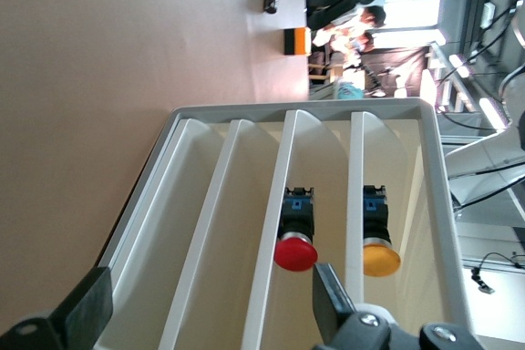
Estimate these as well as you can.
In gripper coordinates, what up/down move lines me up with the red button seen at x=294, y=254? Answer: down 4.3 centimeters
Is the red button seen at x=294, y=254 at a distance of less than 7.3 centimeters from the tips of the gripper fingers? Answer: no
